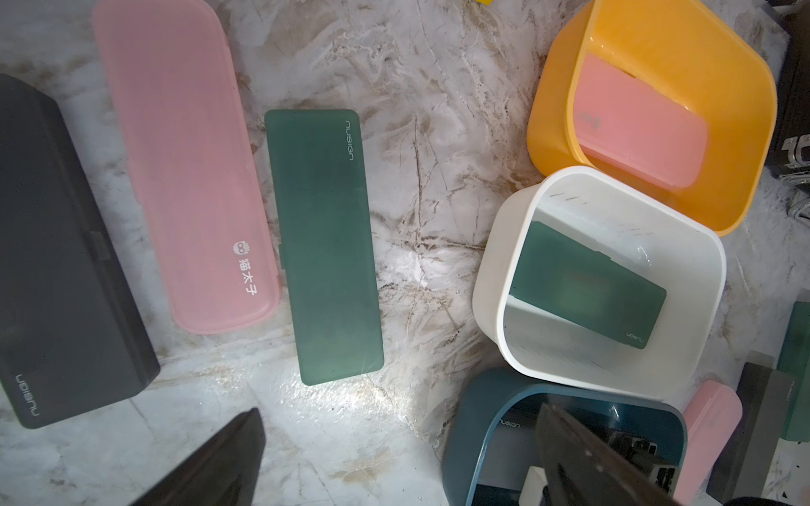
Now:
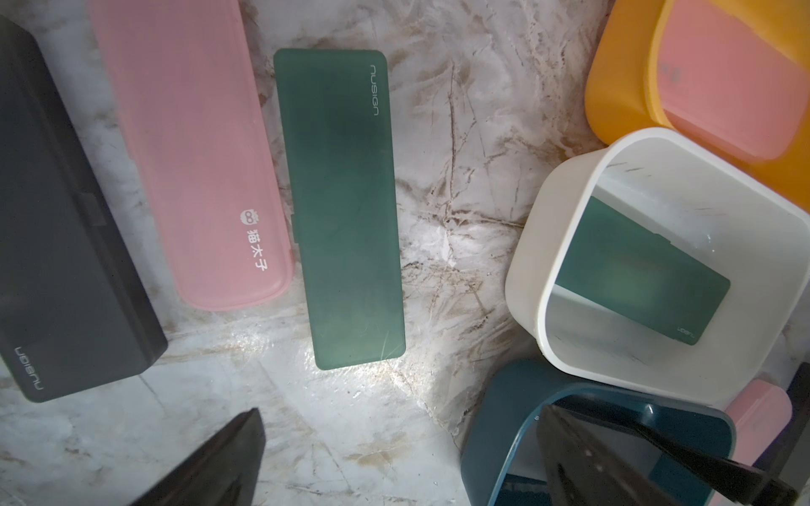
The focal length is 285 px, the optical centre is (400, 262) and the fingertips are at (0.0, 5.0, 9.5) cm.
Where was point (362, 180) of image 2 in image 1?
[341, 214]
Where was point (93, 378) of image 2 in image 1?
[90, 401]
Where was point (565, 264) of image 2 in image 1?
[517, 279]
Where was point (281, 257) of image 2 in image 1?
[269, 282]
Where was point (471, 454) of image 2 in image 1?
[450, 465]
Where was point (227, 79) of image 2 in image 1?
[223, 131]
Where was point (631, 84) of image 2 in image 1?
[557, 133]
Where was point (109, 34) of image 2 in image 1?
[124, 99]
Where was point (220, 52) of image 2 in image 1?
[218, 112]
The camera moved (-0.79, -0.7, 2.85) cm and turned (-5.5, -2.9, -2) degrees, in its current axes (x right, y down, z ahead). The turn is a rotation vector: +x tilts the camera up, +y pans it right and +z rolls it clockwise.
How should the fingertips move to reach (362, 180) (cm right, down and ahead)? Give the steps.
Match in image 1: (341, 214)
Lens distortion: small
With the camera's turn undone = (341, 214) rotated by (5.5, 2.9, 2) degrees = (357, 184)
Disparity in x = 357 − 362 = -5 px, too small to triangulate
Depth by eye ≈ 18.7 cm
Right of the camera ≈ -2.5 cm
Down from the camera ≈ -5.1 cm
Offset = (right, down, depth) − fingertips = (-2.5, -5.1, 18.7) − (0.0, 5.0, 9.5) = (-2.5, -10.1, 9.2) cm
Between the fingers? no
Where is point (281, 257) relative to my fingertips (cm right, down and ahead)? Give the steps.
Match in image 1: (269, 282)
Lens distortion: small
With the camera's turn undone = (269, 282) rotated by (5.5, 2.9, 2) degrees = (286, 250)
Disparity in y = 250 − 257 = -7 px, too small to triangulate
Depth by eye ≈ 19.1 cm
Right of the camera = (x − centre x) × depth / focal length = (281 − 400) × 19.1 / 285 = -8.0 cm
Down from the camera = (y − centre y) × depth / focal length = (257 − 262) × 19.1 / 285 = -0.3 cm
Offset = (right, down, depth) − fingertips = (-8.0, -0.3, 19.1) − (0.0, 5.0, 9.5) = (-8.0, -5.3, 9.6) cm
Between the fingers? no
